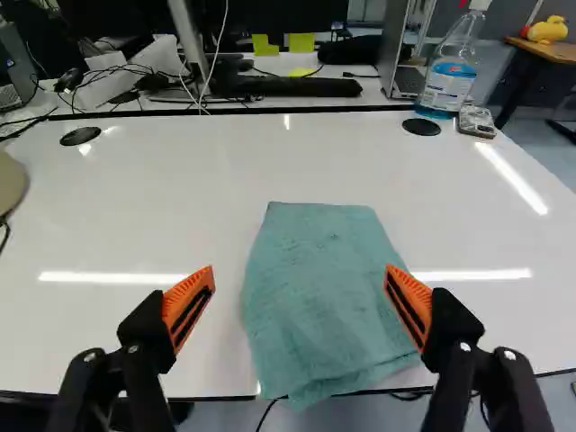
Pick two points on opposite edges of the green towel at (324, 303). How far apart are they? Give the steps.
Real size ≈ 21.1 cm
Edge pixels: (310, 204), (338, 393)
Apparent size = sqrt((338 - 310)^2 + (393 - 204)^2) = 191 px
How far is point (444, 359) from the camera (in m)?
0.10
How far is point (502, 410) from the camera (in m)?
0.09
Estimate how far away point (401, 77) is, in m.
0.67
